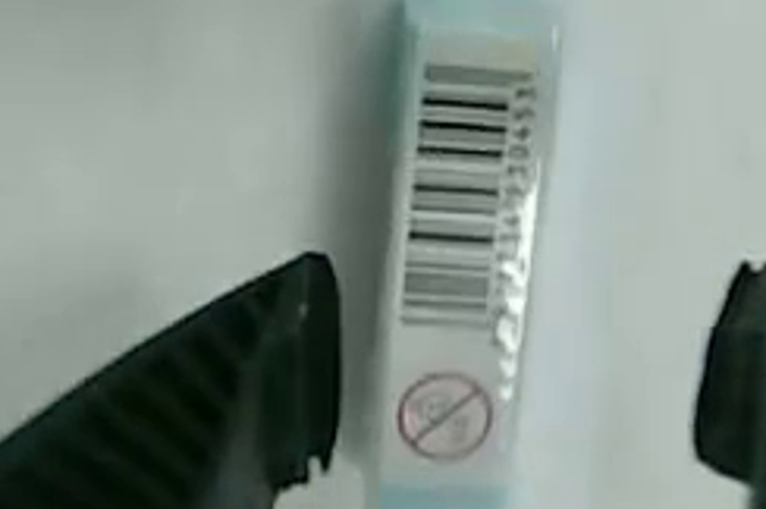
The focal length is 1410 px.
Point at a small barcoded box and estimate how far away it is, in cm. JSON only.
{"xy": [456, 268], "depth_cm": 16.2}
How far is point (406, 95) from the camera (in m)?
0.159
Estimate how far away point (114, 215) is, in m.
0.172
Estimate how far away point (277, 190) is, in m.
0.171
